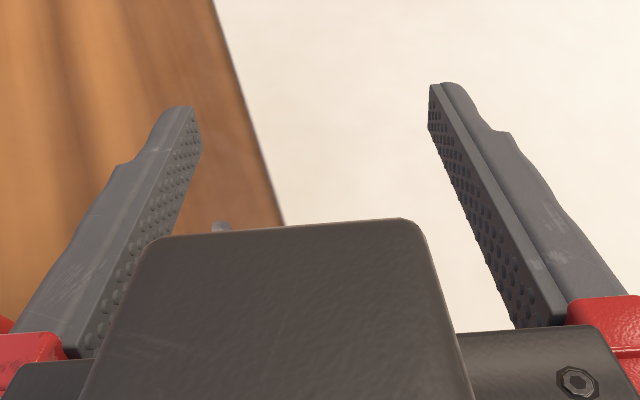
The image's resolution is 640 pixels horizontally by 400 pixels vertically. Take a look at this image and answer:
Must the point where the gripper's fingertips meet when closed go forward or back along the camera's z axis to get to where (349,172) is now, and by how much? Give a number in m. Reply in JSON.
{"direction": "forward", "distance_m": 0.055}

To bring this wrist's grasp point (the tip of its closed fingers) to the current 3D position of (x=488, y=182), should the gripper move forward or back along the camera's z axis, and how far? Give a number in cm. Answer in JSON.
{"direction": "back", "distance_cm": 5.6}

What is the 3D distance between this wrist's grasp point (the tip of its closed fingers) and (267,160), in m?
0.059

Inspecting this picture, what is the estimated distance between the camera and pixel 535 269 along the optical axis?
0.284 ft

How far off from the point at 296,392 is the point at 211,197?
185 millimetres

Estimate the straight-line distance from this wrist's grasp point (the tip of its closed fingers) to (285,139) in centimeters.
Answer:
6.2

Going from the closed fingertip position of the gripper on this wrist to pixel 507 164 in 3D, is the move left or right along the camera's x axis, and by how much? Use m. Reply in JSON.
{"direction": "right", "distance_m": 0.048}

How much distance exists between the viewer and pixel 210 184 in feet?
0.709

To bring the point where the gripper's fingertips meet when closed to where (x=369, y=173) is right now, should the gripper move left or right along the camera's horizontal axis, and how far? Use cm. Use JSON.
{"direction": "right", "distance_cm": 2.6}

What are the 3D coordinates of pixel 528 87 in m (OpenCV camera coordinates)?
(0.115, -0.062, 0.260)

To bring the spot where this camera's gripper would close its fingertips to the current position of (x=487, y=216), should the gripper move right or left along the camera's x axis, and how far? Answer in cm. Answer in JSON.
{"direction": "right", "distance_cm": 4.1}

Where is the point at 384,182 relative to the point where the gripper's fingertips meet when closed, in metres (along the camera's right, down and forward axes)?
(0.033, 0.021, 0.054)

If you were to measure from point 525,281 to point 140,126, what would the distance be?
7.68 inches

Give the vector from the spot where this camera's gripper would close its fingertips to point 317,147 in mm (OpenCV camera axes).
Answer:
(1, 4, 60)

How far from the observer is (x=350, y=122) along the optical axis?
23.6cm

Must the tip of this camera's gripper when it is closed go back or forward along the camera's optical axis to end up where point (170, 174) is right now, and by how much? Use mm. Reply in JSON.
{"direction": "back", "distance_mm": 33}

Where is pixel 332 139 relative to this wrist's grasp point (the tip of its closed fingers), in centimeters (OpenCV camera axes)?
(0.9, 0.0, 6.3)

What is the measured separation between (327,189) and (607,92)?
0.174 m

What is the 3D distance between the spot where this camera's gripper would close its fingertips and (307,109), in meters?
0.073

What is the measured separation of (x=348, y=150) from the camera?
0.745ft
